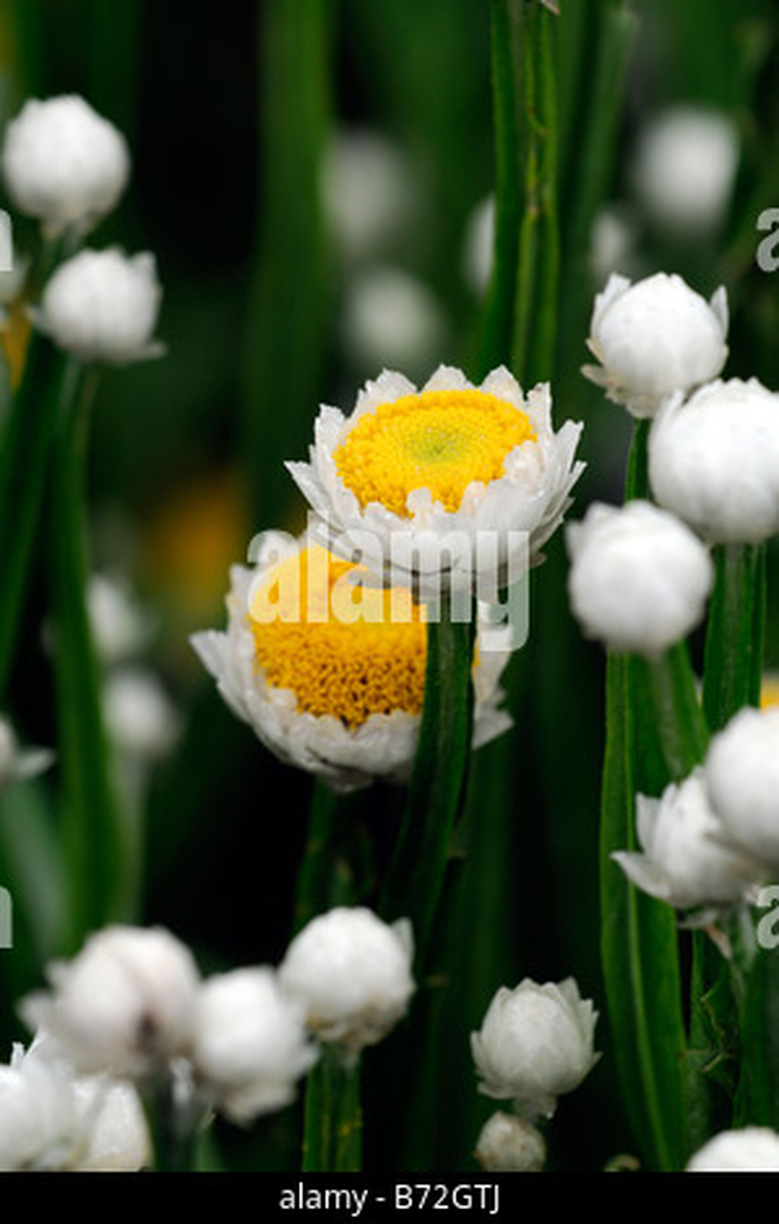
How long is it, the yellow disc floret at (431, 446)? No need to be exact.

1 cm

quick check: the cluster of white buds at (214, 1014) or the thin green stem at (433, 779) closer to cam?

the cluster of white buds

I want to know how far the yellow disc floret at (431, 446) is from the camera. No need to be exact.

18 cm

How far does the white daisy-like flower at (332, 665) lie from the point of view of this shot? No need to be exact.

19 cm

